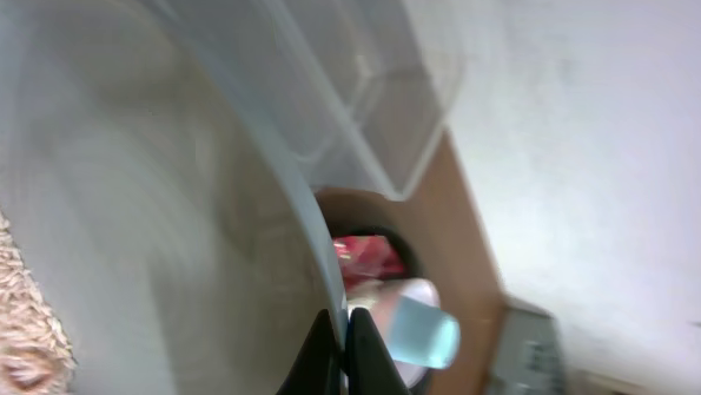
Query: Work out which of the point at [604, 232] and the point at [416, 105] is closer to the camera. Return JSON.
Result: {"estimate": "point at [416, 105]"}
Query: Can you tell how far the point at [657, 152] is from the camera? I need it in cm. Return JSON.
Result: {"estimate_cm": 47.8}
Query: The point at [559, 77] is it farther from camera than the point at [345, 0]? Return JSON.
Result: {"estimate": true}
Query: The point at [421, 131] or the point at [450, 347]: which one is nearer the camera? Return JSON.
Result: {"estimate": "point at [421, 131]"}
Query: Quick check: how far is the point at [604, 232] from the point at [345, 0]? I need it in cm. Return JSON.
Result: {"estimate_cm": 53.8}
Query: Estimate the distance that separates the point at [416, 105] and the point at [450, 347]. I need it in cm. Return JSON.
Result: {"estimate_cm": 26.6}
